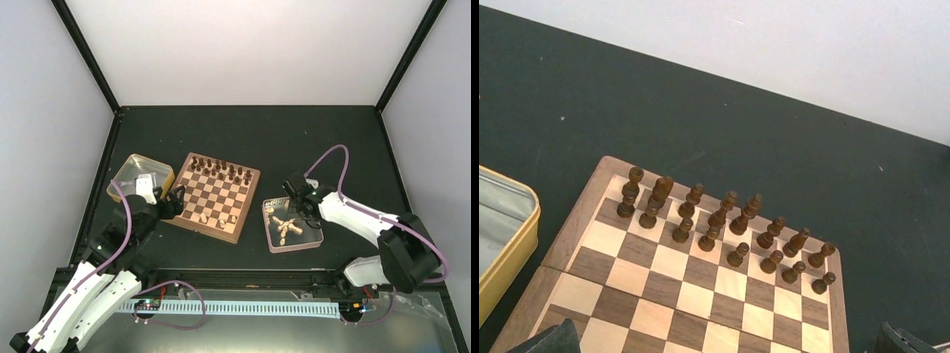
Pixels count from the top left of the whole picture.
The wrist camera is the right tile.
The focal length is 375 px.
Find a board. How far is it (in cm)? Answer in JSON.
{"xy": [705, 340], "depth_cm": 30.9}
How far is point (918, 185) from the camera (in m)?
0.68
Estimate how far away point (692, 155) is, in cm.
47.9
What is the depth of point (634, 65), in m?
0.55
